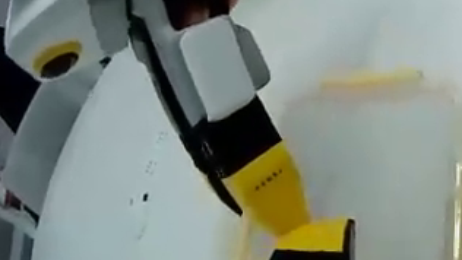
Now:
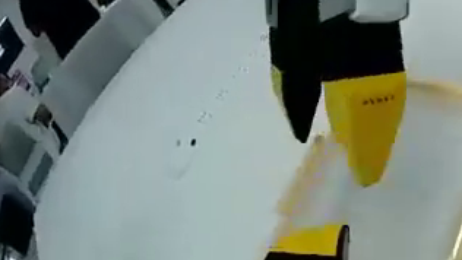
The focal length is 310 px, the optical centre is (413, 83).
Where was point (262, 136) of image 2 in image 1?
hidden
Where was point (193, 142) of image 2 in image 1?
[145, 197]
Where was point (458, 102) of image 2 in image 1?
[415, 88]
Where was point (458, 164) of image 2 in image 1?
[432, 157]
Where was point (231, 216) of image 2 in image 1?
out of view
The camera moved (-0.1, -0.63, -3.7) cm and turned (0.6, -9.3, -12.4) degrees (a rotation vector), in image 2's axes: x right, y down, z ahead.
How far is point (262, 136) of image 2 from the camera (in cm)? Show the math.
In image 1: hidden, so can't triangulate
Depth by eye ≈ 30.3 cm
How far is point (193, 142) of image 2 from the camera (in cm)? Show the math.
In image 1: (145, 197)
Lens distortion: too large to triangulate
Depth by eye ≈ 31.6 cm
